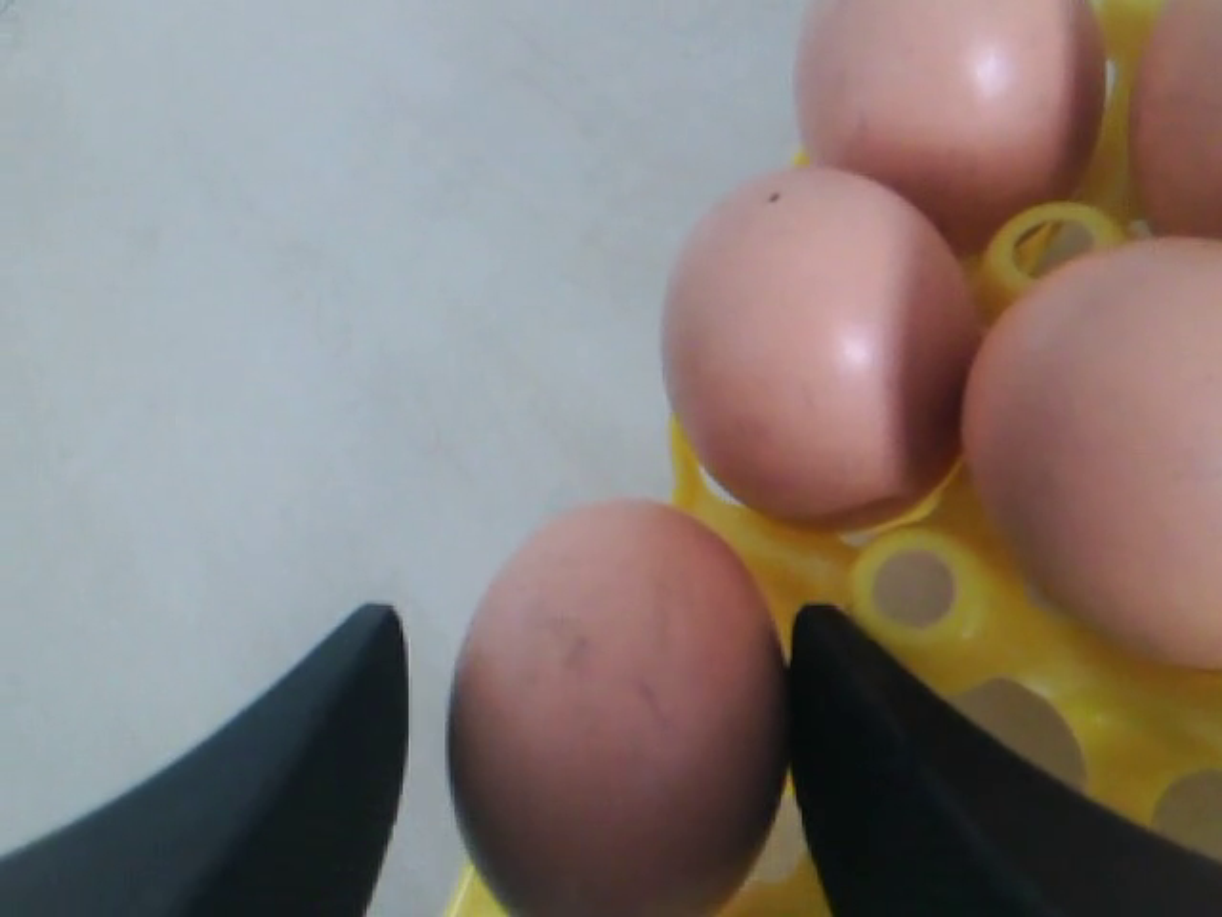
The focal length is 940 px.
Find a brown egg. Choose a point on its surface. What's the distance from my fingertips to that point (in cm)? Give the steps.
Where the fingertips would meet: at (604, 671), depth ≈ 12.0 cm
Brown egg: at (621, 753), depth ≈ 9.7 cm
Ahead = object depth − fingertip depth = 9.7 − 12.0 = -2.3 cm
Right of the fingertips ≈ 0.2 cm
Down from the fingertips ≈ 0.2 cm
Total distance = √(ahead² + right² + down²) = √((-2.3)² + 0.2² + 0.2²) = 2.3 cm
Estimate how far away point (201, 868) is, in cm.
6.4
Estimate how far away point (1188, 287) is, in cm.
9.6
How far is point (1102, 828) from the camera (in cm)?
7.2
